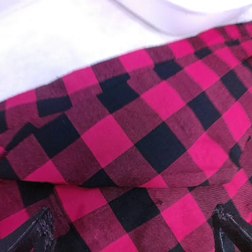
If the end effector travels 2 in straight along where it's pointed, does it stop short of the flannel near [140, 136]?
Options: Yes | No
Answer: Yes
